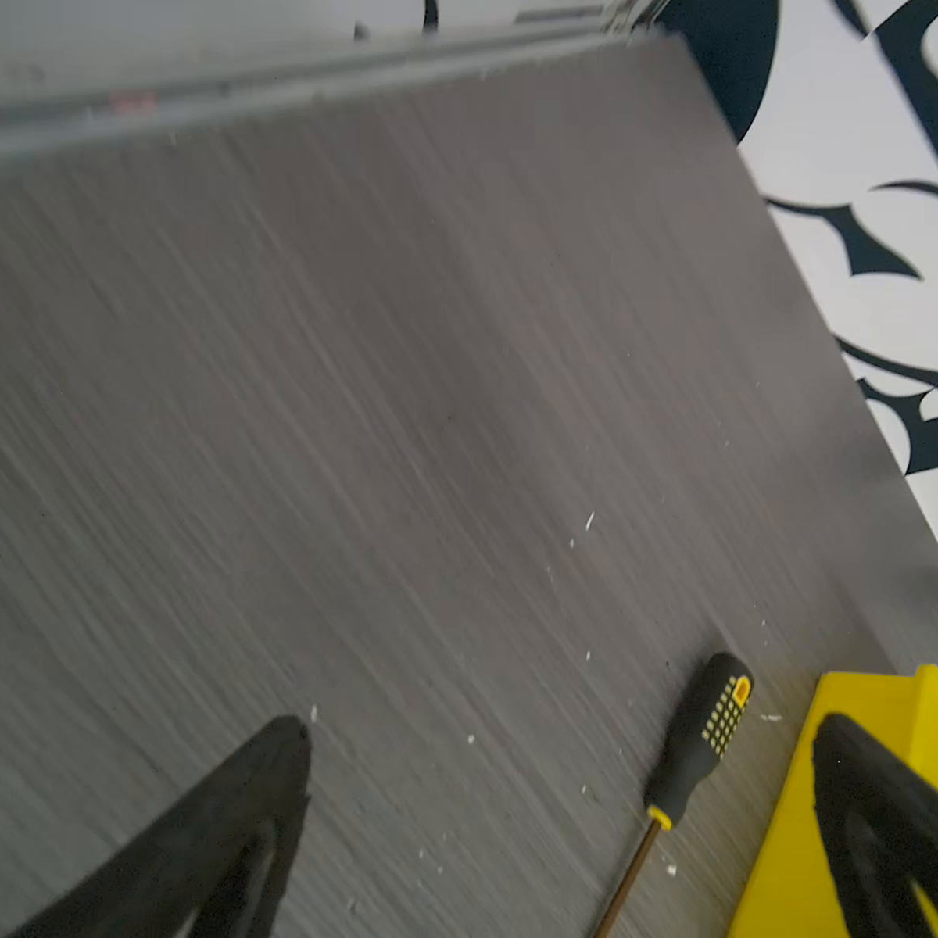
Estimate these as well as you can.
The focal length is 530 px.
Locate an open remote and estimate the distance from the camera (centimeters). Not visible
Where in the image do you see the screwdriver, and how far from the camera (in centimeters)? x=700, y=744, 28.2 centimeters
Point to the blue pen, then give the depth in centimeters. Can't see any blue pen
